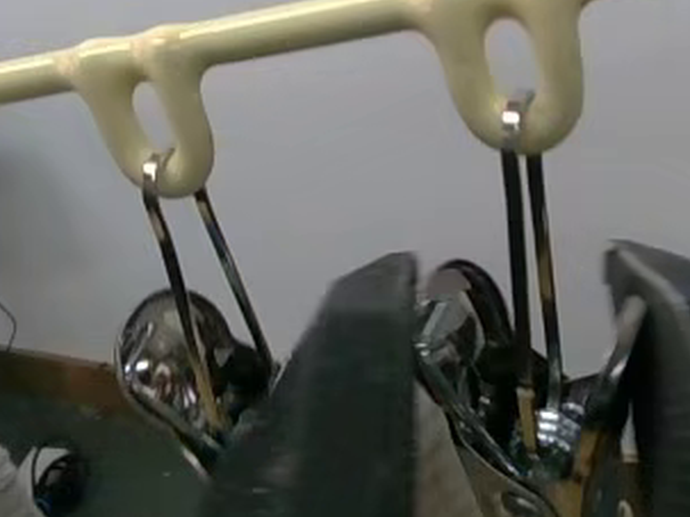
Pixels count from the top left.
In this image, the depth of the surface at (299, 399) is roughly 2.9 inches.
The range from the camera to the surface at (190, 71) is 5.3 inches.
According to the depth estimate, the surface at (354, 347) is 3.1 inches from the camera.
